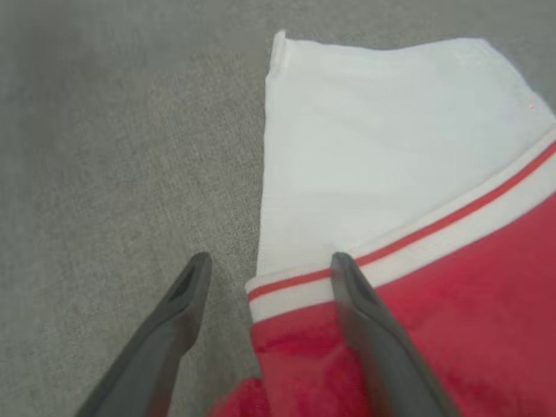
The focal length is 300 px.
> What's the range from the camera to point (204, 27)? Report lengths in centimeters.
18.0cm
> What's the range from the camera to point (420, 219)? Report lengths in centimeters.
12.3cm
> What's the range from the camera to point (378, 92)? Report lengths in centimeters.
15.1cm
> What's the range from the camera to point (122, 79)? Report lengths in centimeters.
16.2cm
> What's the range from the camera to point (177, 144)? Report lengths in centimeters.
14.3cm
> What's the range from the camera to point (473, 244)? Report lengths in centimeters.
11.3cm
